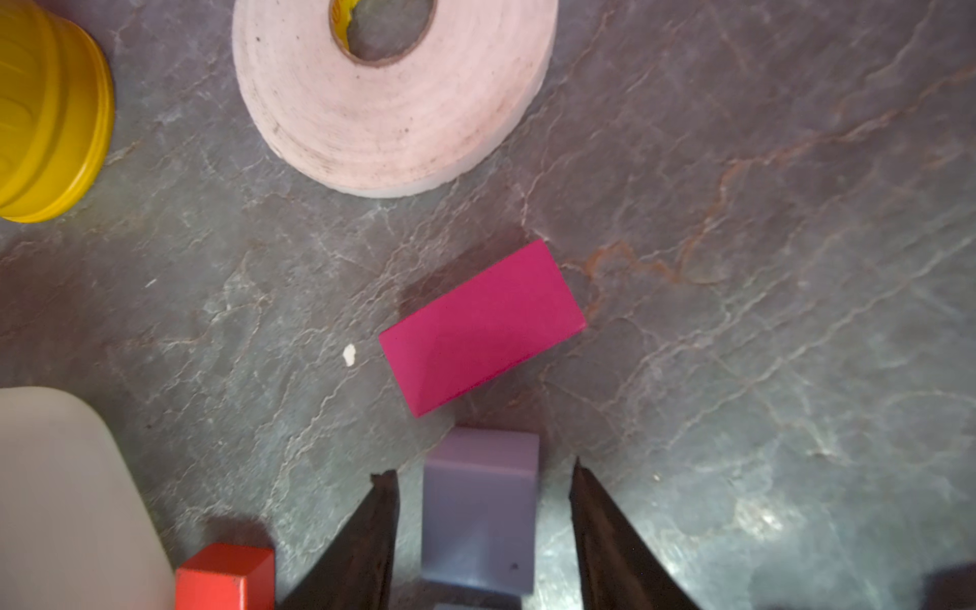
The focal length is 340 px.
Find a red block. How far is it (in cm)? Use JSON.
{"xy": [225, 579], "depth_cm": 11.8}
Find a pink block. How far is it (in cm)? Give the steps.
Location: (510, 312)
Endpoints: (393, 373), (564, 282)
Span in the image = sqrt((564 - 393)**2 + (373 - 282)**2) = 194 px
True span ~ 5.9 cm
Distance from the camera = focal length * true span / span in the image = 340 * 5.9 / 194 = 10.3 cm
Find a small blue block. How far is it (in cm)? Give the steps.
Location: (483, 464)
Endpoints: (423, 508), (536, 513)
Span in the image = sqrt((536 - 423)**2 + (513 - 508)**2) = 113 px
True span ~ 3.0 cm
Distance from the camera = focal length * true span / span in the image = 340 * 3.0 / 113 = 9.0 cm
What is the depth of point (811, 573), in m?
0.099
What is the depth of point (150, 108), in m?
0.151
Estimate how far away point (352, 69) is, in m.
0.122
